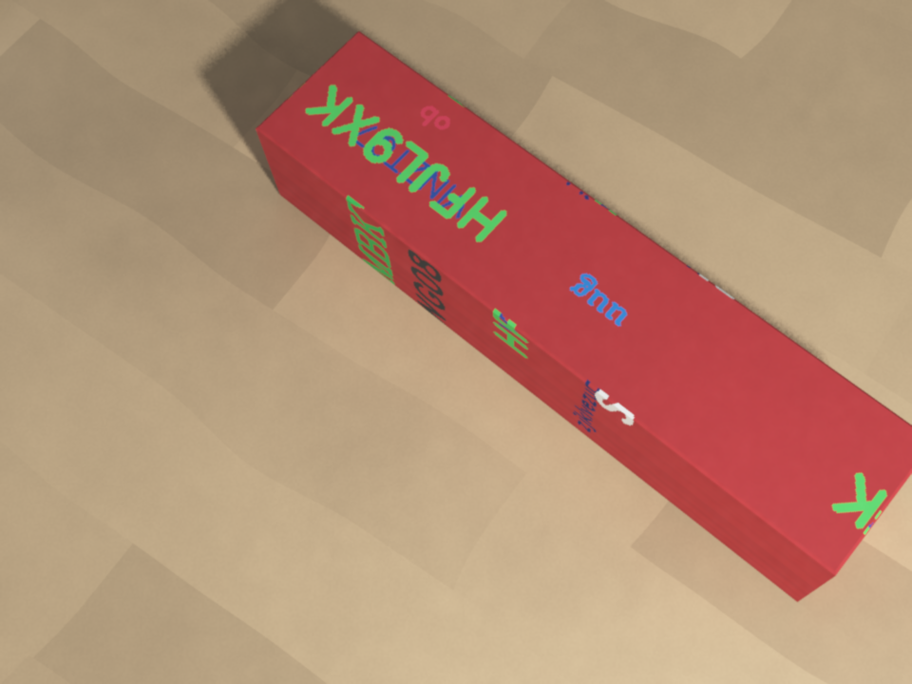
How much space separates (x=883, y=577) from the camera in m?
0.294

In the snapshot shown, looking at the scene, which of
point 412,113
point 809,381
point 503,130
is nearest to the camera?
point 809,381

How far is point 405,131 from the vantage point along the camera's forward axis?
30.5 centimetres

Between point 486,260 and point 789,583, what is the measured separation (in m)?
0.111

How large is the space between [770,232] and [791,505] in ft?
0.324

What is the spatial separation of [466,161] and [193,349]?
0.313 ft

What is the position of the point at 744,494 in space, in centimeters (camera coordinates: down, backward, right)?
(3.5, -26.5, 6.7)

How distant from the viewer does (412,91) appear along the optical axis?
31.0 cm

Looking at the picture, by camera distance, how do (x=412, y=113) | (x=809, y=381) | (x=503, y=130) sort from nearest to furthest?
1. (x=809, y=381)
2. (x=412, y=113)
3. (x=503, y=130)

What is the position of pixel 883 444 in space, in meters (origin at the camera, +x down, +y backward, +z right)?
(0.024, -0.268, 0.100)

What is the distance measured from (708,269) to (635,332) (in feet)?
0.191

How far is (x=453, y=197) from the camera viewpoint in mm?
297

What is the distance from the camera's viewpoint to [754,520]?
267 mm

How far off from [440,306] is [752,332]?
0.085m

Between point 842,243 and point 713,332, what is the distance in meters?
0.074

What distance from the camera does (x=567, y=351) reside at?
0.280 meters

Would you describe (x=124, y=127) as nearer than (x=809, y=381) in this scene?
No

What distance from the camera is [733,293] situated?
1.068 ft

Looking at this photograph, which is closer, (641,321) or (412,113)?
(641,321)

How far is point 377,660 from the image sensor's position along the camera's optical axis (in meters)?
0.291

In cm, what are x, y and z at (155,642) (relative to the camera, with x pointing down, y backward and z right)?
(7.8, -29.5, -7.8)

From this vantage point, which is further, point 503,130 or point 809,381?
point 503,130

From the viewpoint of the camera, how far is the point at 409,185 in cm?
29.9
